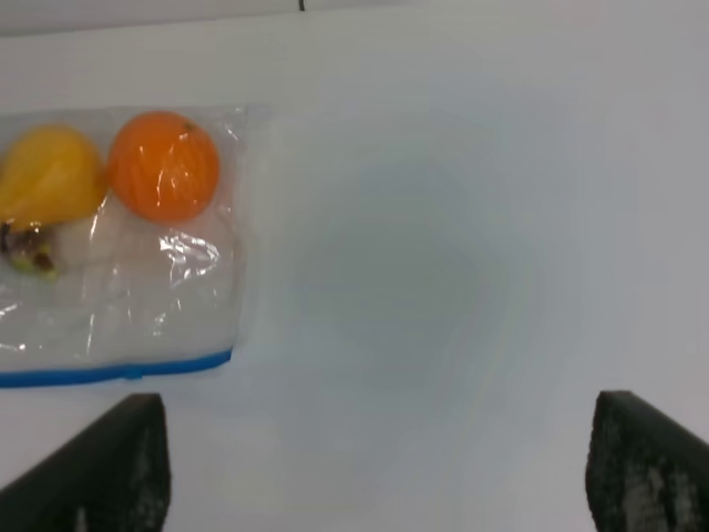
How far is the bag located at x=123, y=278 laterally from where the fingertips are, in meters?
left 0.153
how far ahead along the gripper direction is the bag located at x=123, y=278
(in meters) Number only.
0.334
